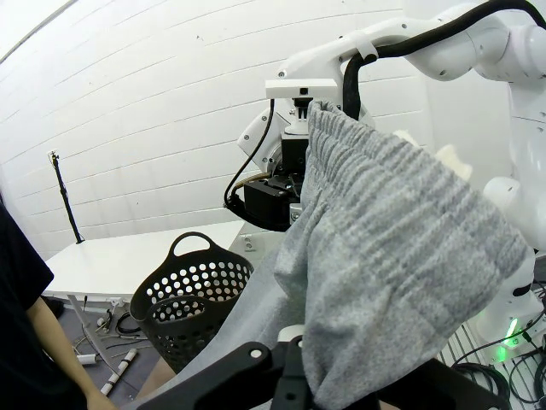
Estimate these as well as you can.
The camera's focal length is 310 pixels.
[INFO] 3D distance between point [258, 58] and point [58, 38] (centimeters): 159
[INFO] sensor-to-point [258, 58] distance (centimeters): 160
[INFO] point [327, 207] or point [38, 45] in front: point [327, 207]
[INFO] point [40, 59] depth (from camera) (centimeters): 172
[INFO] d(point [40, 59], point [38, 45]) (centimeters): 13
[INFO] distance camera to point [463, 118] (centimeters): 148
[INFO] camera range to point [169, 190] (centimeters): 185
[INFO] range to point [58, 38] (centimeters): 165
